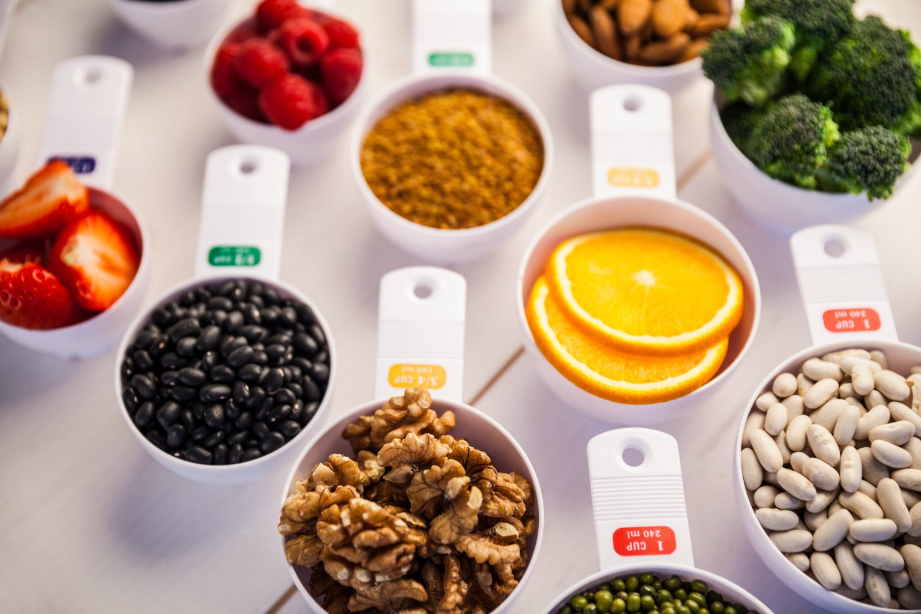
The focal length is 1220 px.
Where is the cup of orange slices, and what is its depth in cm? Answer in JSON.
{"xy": [635, 279], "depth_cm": 43.4}
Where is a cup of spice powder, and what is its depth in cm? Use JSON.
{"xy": [451, 163], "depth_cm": 47.1}
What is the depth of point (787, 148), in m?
0.44
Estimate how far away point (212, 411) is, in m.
0.41
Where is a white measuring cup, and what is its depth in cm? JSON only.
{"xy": [247, 259], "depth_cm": 44.8}
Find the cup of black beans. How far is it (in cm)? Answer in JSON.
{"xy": [225, 377], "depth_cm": 41.7}
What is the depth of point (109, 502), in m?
0.44
